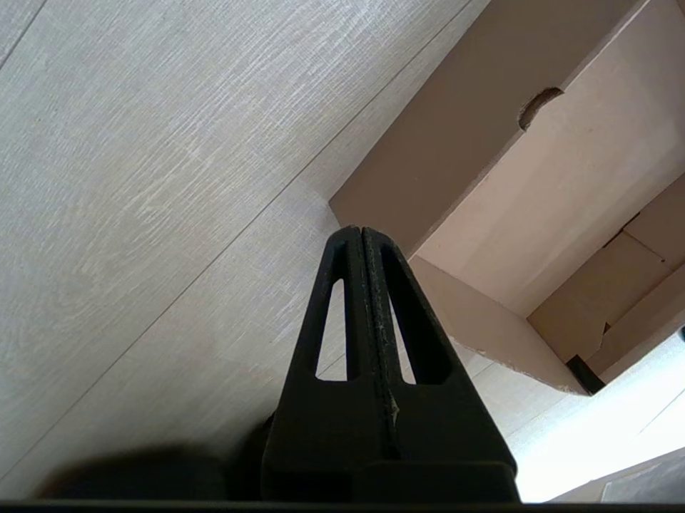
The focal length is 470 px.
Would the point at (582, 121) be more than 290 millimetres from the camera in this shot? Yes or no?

Yes.

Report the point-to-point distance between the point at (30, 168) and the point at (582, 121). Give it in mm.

428 millimetres.

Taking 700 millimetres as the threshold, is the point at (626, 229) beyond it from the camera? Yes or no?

No.

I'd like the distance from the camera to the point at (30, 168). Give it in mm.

308 millimetres.

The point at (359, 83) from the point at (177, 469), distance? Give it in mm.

462 millimetres.

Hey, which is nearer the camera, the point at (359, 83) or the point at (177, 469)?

The point at (359, 83).

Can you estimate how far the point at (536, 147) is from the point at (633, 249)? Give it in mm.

163 millimetres.

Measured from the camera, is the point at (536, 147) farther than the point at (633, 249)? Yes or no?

No.

